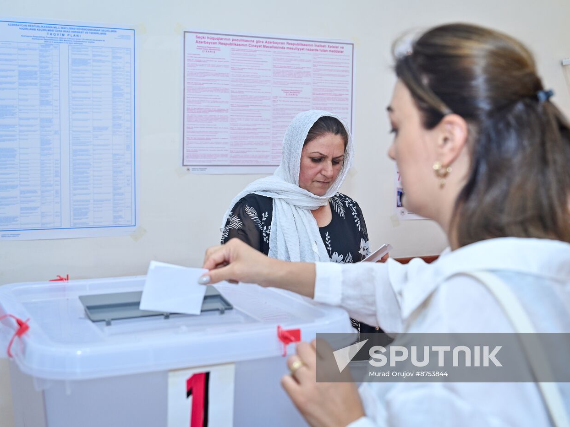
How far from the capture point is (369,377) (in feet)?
2.76

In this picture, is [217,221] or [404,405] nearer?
[404,405]

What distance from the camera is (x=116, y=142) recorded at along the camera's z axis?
1.94 metres

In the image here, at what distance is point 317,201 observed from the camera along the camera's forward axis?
1968 millimetres

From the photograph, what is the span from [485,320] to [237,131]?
1.56m

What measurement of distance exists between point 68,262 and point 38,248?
102 mm

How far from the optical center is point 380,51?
7.53ft

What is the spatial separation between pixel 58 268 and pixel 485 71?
1556 mm

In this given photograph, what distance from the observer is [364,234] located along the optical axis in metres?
2.08

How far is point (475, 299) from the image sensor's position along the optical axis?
680 millimetres

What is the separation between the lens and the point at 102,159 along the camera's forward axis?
193 cm

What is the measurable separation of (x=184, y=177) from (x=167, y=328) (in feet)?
3.76

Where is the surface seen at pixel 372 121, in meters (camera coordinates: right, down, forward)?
(0.35, -0.36, 2.32)

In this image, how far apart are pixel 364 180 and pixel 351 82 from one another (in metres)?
0.39

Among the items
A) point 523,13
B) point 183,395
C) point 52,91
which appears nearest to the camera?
point 183,395

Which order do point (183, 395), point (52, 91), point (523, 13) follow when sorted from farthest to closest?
point (523, 13)
point (52, 91)
point (183, 395)

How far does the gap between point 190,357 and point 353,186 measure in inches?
60.8

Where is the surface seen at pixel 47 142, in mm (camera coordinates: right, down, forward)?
(-744, -224, 1859)

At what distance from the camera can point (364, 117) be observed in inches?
91.0

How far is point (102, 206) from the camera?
6.38 ft

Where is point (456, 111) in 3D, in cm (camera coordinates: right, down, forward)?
(23, -14, 78)

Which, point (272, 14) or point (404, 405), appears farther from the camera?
point (272, 14)

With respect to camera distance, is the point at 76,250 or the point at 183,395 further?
the point at 76,250
